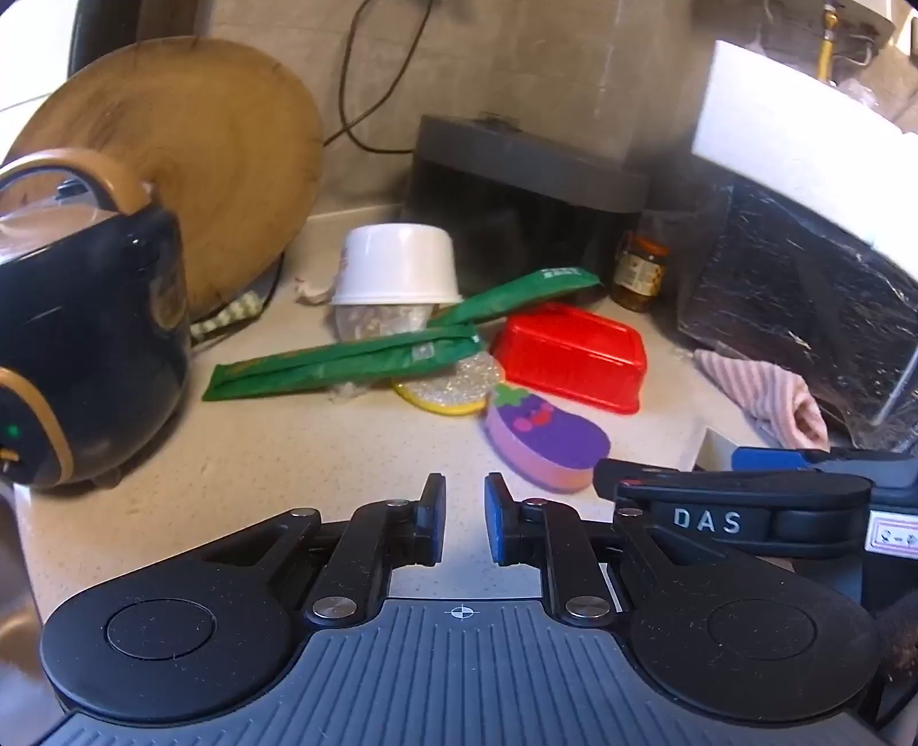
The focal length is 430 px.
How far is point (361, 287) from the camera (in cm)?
41.4
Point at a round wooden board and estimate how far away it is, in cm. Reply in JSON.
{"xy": [208, 120], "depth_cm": 35.8}
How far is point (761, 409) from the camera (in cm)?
44.0
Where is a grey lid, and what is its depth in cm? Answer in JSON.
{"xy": [486, 148], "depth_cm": 46.7}
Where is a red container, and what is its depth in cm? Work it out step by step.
Position in the image: (566, 350)
Edges: (501, 332), (645, 374)
Span in pixels = sqrt((645 - 501)^2 + (374 - 332)^2) = 150 px
Actual span: about 15.3 cm
Distance = focal length * actual span / span in pixels = 430 * 15.3 / 150 = 43.9 cm
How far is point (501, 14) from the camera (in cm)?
63.0
